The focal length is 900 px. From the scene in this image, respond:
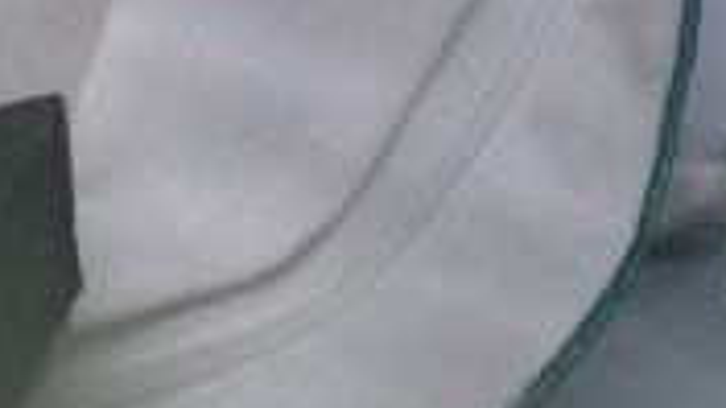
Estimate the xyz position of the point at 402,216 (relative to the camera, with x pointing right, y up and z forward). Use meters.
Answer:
(0.006, -0.001, 0.133)

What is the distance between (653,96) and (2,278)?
8.8 centimetres

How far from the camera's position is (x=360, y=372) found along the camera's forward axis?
119mm

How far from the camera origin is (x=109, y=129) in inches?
5.75

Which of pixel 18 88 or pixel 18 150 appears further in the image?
pixel 18 88

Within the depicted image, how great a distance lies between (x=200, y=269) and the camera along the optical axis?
0.436 ft

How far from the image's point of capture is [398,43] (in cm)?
14.0

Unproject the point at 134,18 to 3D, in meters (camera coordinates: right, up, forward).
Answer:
(-0.038, 0.031, 0.146)

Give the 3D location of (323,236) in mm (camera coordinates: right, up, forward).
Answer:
(-6, -5, 135)

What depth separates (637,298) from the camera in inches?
7.00

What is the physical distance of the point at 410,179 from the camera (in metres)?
0.135

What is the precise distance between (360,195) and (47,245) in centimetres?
5.5

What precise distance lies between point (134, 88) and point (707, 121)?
11.8 centimetres

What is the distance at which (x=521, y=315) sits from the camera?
0.118 metres

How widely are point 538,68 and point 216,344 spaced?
6.2 cm

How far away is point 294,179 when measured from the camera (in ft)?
0.459

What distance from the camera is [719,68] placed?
0.193m

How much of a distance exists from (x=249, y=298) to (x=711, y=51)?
0.398 feet

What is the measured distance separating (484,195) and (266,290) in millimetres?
34

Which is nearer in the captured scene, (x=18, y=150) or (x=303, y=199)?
(x=18, y=150)
